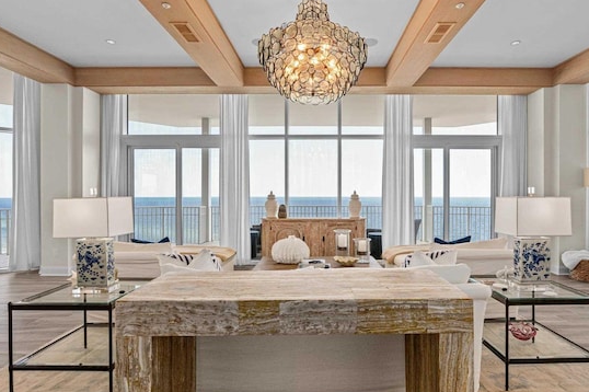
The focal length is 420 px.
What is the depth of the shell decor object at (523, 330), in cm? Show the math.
Edge pixels: (508, 330), (537, 330)
Physical span ≈ 20.3 cm
Span in the image = 537 - 508 = 29 px
Depth = focal length * physical span / span in the image = 420 * 20.3 / 29 = 294.0 cm
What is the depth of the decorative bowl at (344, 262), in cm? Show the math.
Edge pixels: (333, 260), (358, 260)
Physical span ≈ 25.9 cm
Span in the image = 358 - 333 = 25 px
Depth = focal length * physical span / span in the image = 420 * 25.9 / 25 = 435.1 cm
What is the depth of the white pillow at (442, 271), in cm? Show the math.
Edge pixels: (408, 267), (469, 267)
Physical span ≈ 36.4 cm
Span in the image = 469 - 408 = 61 px
Depth = focal length * physical span / span in the image = 420 * 36.4 / 61 = 250.6 cm
